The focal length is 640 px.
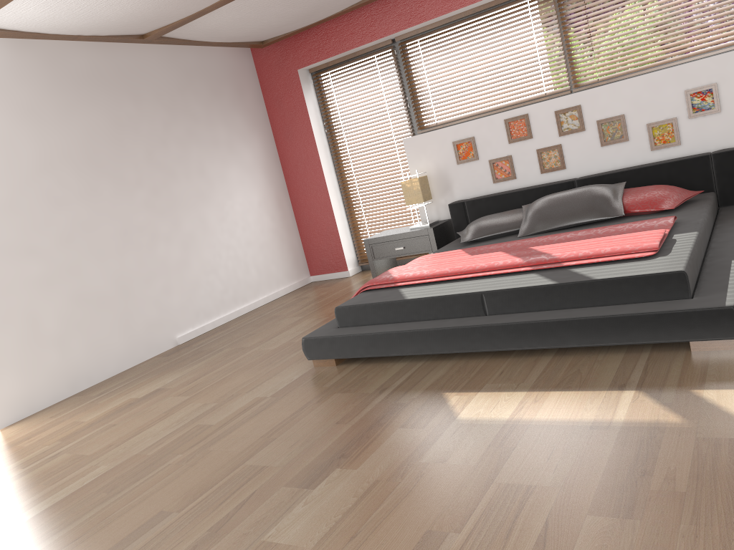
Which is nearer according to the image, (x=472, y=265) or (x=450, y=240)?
(x=472, y=265)

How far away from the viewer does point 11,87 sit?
4319mm

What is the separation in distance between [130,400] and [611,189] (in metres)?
3.43

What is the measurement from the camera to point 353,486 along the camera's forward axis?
7.16 feet

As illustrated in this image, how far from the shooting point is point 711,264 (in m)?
3.09

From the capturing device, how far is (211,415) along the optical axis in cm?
329

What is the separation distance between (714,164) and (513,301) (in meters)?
2.27

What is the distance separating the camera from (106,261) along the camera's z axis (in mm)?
4770

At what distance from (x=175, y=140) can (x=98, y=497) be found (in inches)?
140

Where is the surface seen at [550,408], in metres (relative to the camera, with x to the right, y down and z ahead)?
(0.69, 0.51, 2.40)

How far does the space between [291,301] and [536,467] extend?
4.15 m

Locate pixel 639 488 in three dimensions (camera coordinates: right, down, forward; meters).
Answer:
(0.76, 0.60, 1.77)

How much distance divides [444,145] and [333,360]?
8.67 ft

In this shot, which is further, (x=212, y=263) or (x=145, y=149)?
(x=212, y=263)

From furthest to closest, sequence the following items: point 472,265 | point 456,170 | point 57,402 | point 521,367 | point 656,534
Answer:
point 456,170 → point 57,402 → point 472,265 → point 521,367 → point 656,534

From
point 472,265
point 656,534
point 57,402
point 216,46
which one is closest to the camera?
point 656,534

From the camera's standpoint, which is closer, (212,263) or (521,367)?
(521,367)

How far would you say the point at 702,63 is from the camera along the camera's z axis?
438cm

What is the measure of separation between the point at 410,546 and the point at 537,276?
1761 mm

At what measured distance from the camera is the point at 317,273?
672 centimetres

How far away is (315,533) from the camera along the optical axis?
1.95 m

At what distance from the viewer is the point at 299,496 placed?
7.24 feet

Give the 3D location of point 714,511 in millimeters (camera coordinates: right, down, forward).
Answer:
(876, 597, 1603)
